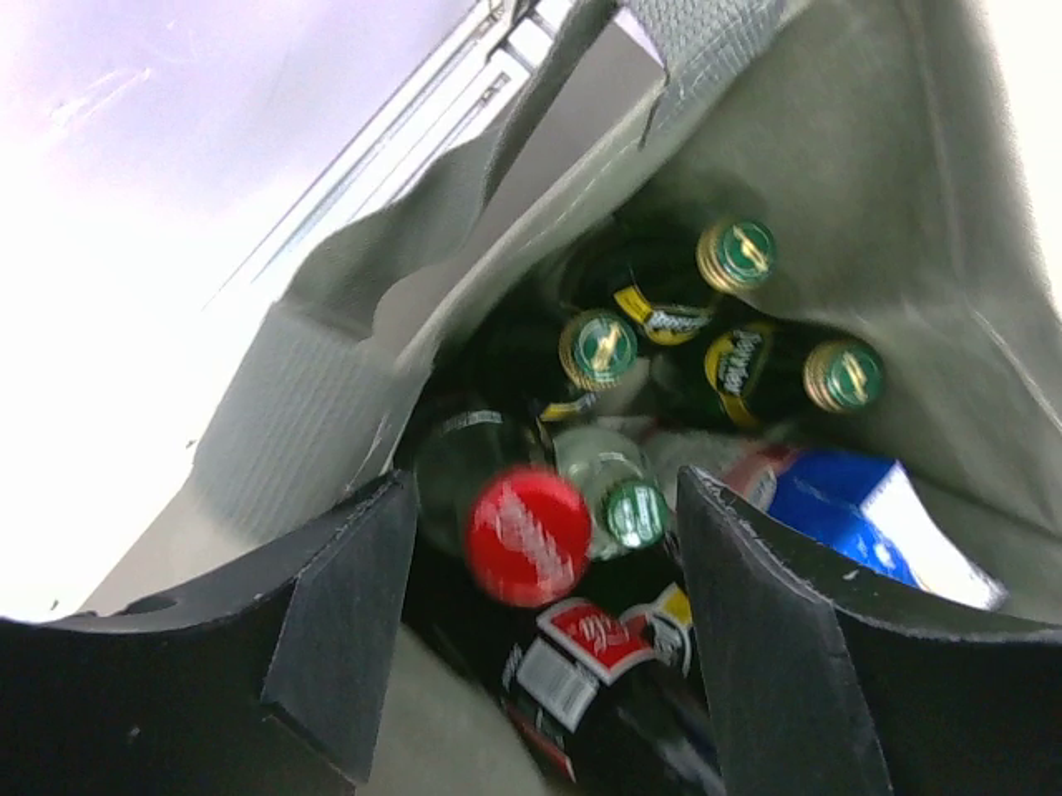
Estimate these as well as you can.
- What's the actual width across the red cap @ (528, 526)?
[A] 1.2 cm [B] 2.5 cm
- B
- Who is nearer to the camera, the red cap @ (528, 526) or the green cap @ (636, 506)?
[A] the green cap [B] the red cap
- B
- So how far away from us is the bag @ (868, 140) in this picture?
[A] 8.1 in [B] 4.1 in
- A
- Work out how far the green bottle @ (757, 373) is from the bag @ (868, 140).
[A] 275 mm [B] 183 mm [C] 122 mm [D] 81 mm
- C
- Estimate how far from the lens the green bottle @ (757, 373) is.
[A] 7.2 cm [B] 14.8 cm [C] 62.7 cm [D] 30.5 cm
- D
